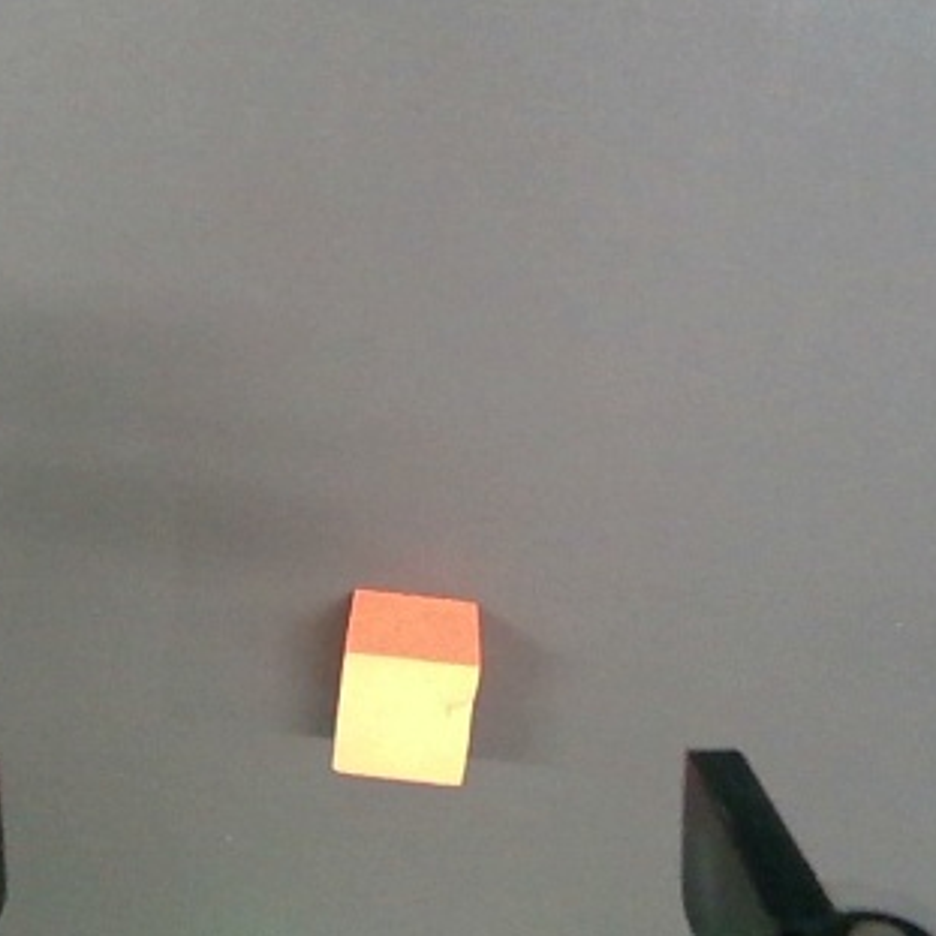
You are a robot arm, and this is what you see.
The orange block has a width of 5.9 cm.
In camera coordinates, the orange block has a depth of 51.4 cm.
